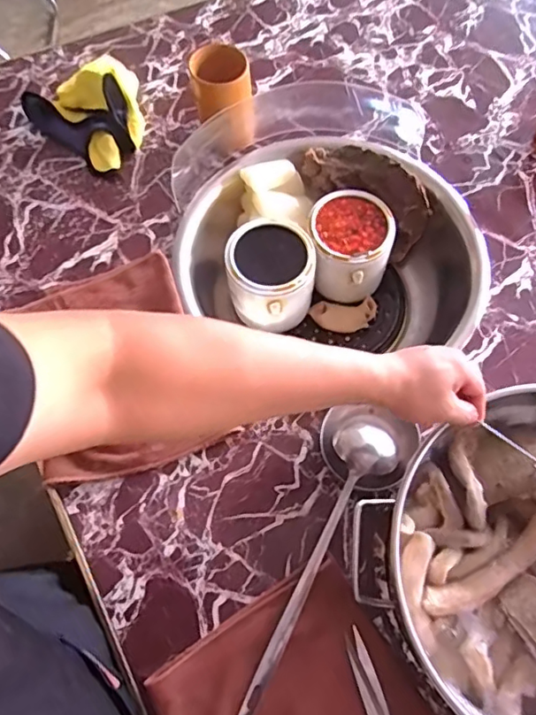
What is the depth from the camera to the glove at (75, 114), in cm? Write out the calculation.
Edges: (33, 126), (137, 77)
True size parallel to the image plane ~ 17.6 cm
Size in pixels = sqrt((137 - 33)**2 + (126 - 77)**2) = 115 px
Focal length ~ 530 px
Depth = focal length * true size / size in pixels = 530 * 17.6 / 115 = 81.1 cm
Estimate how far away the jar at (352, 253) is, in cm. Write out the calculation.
Edges: (350, 189), (350, 304)
True size parallel to the image plane ~ 17.8 cm
Size in pixels = 304 - 189 = 115 px
Depth = focal length * true size / size in pixels = 530 * 17.8 / 115 = 82.0 cm
